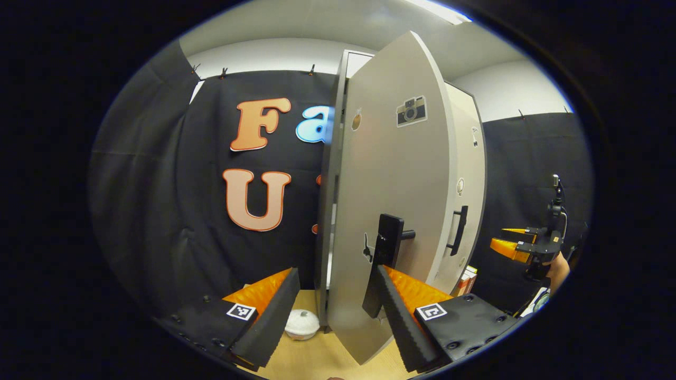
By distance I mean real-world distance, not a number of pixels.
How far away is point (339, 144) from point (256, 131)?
0.51 m

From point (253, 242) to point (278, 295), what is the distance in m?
0.72

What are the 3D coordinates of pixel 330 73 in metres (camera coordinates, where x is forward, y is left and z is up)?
(0.721, 0.037, 0.759)

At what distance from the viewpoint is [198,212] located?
1.909 ft

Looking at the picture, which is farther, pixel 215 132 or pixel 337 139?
pixel 215 132

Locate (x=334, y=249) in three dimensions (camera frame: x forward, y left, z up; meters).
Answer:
(0.356, 0.005, -0.144)

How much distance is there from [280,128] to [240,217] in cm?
48.8

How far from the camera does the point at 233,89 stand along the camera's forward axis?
1.917ft

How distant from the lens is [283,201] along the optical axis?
698 mm

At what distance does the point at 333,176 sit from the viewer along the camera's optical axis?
1.088 feet

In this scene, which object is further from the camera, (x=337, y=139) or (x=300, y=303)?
(x=300, y=303)

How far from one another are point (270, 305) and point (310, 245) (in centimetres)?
71.1

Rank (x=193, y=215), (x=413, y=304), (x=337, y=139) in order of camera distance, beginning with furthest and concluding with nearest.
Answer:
1. (x=193, y=215)
2. (x=337, y=139)
3. (x=413, y=304)

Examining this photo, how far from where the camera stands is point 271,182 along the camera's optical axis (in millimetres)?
672

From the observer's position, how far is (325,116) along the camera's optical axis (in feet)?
2.34

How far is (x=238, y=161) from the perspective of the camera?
63.4cm

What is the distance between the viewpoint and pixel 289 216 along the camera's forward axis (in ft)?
2.34
